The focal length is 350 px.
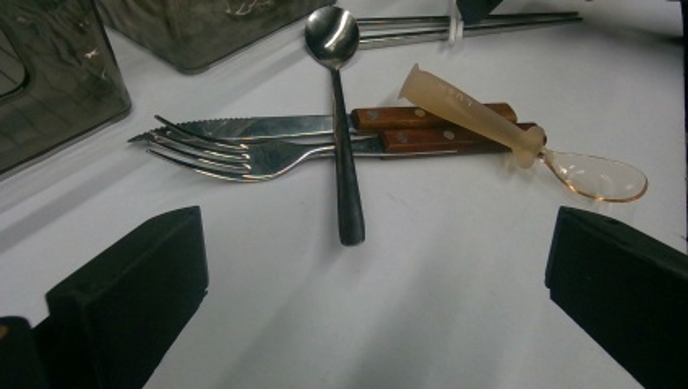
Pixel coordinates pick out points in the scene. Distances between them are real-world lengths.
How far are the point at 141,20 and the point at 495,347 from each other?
0.235 m

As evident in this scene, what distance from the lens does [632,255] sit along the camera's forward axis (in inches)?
2.48

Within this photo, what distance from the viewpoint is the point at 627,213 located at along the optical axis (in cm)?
18.4

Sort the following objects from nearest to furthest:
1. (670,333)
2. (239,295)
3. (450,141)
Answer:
(670,333)
(239,295)
(450,141)

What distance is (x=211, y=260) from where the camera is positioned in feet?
0.450

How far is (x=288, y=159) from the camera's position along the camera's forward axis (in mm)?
168

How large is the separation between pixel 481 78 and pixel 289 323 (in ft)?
0.676

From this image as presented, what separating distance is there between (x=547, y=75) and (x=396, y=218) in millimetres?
187

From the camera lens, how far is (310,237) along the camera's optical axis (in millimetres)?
149

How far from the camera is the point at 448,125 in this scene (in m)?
0.189

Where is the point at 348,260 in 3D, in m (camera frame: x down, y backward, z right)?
(0.027, -0.146, 0.002)

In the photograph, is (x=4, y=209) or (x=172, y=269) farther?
(x=4, y=209)

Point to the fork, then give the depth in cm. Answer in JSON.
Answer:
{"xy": [236, 154], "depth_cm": 16.5}

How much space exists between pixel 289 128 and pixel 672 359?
15.7 centimetres

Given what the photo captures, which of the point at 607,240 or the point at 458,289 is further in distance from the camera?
the point at 458,289

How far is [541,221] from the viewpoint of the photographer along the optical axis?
172 mm

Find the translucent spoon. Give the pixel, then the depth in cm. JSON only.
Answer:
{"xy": [489, 122], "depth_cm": 18.1}

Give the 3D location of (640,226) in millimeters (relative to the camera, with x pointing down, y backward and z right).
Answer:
(16, -179, 152)

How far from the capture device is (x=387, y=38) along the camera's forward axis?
25.2 cm
